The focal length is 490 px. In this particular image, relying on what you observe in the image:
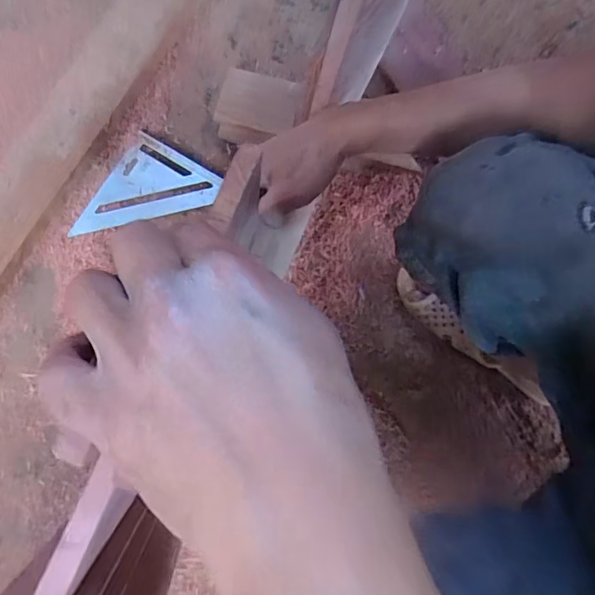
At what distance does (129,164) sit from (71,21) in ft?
0.92

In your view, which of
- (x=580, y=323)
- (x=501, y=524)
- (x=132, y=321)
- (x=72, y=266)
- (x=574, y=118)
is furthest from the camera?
(x=72, y=266)

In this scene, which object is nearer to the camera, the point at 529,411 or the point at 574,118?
the point at 574,118

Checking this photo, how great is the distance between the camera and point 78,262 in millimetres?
668

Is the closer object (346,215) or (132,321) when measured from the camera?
(132,321)

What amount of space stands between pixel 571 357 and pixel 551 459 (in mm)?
382

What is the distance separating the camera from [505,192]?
309mm

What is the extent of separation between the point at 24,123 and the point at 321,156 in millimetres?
540

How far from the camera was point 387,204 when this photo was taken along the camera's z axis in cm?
69.4

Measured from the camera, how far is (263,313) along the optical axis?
16.6 cm

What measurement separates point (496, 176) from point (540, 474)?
500mm

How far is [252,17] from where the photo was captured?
28.27 inches

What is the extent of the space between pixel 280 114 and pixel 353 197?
153mm

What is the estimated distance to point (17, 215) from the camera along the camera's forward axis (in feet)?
2.04

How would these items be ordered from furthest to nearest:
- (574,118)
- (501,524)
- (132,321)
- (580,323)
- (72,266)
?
(72,266) > (501,524) > (574,118) > (580,323) > (132,321)

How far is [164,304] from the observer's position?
16.3cm

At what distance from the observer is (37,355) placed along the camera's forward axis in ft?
2.15

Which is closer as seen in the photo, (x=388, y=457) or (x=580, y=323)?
(x=580, y=323)

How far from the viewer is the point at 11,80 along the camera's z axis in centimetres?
68.7

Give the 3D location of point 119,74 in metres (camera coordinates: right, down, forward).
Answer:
(-0.266, -0.333, 0.659)

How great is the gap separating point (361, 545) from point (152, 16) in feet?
2.45

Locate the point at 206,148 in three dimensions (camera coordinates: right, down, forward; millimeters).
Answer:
(-139, -225, 697)

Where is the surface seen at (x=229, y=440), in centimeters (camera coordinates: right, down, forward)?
(-2.2, 4.0, 15.4)
